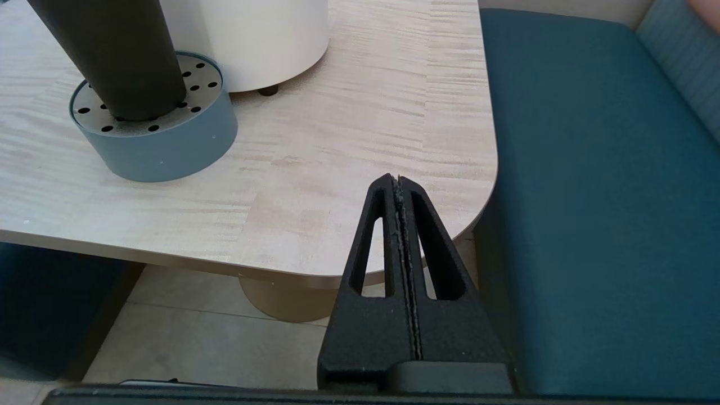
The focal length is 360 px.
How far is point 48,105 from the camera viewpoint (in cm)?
36.6

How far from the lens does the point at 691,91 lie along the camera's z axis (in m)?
0.944

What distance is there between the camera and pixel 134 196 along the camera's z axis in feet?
0.964

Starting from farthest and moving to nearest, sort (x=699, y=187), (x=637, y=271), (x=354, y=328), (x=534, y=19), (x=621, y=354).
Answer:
(x=534, y=19), (x=699, y=187), (x=637, y=271), (x=621, y=354), (x=354, y=328)

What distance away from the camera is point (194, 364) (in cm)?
92.6

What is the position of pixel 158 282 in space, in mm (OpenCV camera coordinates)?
(-597, 231, 1066)

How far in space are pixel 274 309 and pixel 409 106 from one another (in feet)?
2.616

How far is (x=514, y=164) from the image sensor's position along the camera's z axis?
0.761 metres

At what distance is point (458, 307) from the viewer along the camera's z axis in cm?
8.0

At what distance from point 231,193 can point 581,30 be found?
1.253 metres

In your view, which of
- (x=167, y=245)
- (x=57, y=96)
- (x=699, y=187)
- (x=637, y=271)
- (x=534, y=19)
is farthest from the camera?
(x=534, y=19)

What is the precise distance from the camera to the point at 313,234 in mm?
277

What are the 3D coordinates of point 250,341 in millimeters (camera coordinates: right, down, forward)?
(-294, 363, 960)

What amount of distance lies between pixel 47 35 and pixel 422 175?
1.656 feet

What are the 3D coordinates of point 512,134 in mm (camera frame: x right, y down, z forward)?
(340, -155, 818)

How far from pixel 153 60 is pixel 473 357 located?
283 millimetres

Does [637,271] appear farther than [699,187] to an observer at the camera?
No

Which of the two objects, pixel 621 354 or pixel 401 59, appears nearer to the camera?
pixel 401 59

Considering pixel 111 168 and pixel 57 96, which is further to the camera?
pixel 57 96

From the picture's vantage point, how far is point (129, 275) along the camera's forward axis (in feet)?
3.330

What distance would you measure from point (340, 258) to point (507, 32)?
3.635 feet

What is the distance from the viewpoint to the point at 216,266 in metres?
0.264

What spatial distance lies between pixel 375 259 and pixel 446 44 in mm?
328
